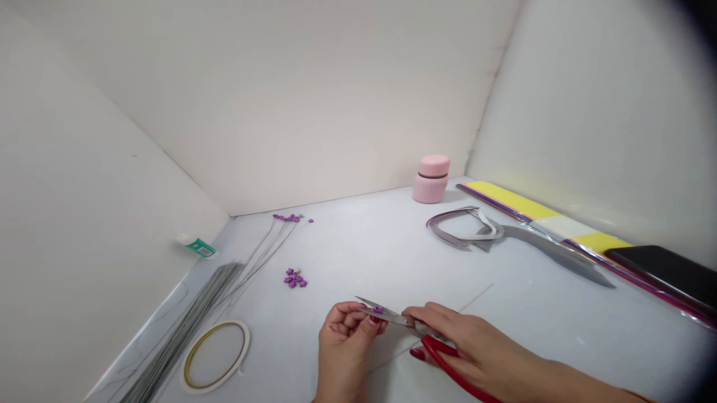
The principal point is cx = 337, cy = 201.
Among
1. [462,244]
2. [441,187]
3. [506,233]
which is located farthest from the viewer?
[441,187]

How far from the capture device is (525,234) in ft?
1.190

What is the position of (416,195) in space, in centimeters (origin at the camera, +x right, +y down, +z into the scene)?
(22.7, -2.2, 50.0)

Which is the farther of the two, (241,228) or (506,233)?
(241,228)

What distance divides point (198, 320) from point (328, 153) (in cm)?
61.4

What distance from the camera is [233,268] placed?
386 mm

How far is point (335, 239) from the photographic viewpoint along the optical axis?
421 millimetres

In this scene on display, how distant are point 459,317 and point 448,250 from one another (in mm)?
174

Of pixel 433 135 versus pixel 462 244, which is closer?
pixel 462 244

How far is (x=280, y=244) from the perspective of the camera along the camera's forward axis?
437 mm

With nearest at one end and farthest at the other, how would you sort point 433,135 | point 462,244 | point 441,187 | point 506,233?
point 462,244 < point 506,233 < point 441,187 < point 433,135

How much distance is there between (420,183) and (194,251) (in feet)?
1.975

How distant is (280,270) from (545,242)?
537 millimetres

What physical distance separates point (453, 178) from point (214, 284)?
784 millimetres

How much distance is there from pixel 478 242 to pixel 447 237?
0.187 ft

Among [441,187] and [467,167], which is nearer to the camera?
[441,187]

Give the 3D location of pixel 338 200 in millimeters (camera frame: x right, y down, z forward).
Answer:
(5, -7, 587)

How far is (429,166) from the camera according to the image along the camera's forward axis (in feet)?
1.408

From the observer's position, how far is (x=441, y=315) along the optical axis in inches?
8.16

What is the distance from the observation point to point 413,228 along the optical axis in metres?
0.416

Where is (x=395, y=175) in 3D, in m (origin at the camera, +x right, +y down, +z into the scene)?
(0.206, -0.122, 0.616)

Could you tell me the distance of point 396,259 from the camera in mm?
348

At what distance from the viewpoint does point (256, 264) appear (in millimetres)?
390
